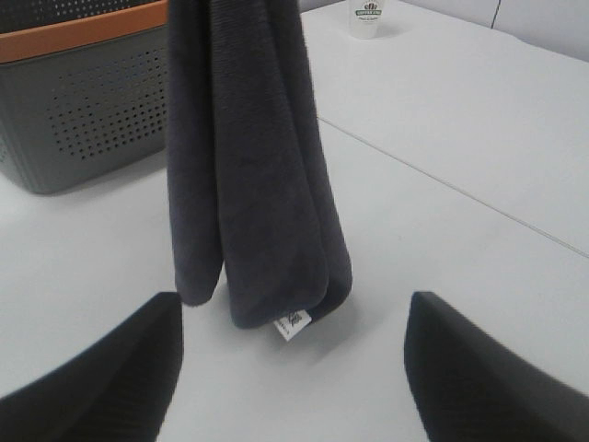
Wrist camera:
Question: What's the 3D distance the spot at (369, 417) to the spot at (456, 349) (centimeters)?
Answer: Approximately 25.3cm.

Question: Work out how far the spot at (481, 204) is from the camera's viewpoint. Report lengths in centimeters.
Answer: That's 47.5cm.

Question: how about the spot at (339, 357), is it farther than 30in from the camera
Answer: No

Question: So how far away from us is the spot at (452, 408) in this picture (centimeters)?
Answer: Roughly 9.3cm.

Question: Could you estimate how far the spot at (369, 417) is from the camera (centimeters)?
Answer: Its depth is about 31.6cm.

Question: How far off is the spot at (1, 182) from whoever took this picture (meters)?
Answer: That's 0.455m.

